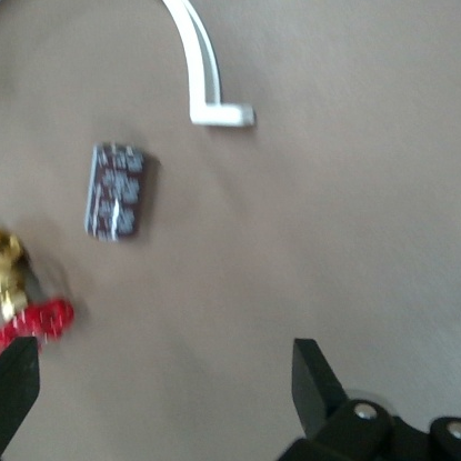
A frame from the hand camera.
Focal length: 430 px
In the pointing direction, the distance still to close between the jaws and the dark electrolytic capacitor located at (x=118, y=163) is 6.0 centimeters.
In this camera frame, the fingers aim at the dark electrolytic capacitor located at (x=118, y=163) once they move up.
The off-center distance of the dark electrolytic capacitor located at (x=118, y=163) from the gripper centerline is 2.7 centimeters left.
